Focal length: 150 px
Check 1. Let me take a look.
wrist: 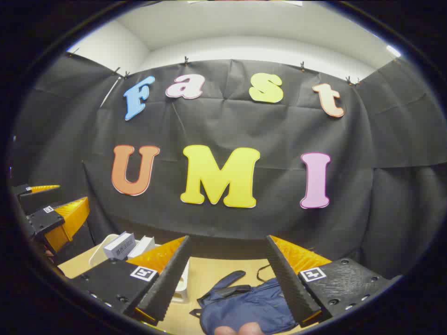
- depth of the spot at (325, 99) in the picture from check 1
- 24.6 inches.
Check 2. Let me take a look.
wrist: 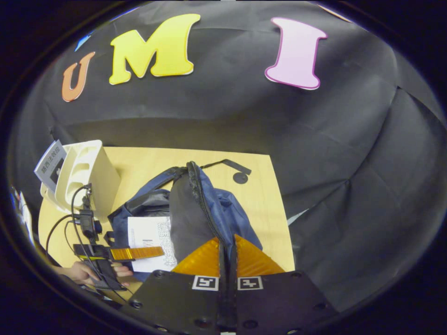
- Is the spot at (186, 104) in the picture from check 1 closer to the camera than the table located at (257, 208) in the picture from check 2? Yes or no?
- No.
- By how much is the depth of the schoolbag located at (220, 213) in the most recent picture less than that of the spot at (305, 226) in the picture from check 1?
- 19.5 inches.
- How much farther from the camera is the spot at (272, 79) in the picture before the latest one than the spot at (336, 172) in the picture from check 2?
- 3.8 inches.
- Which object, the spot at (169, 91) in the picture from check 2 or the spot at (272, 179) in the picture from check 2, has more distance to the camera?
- The spot at (272, 179) in the picture from check 2.
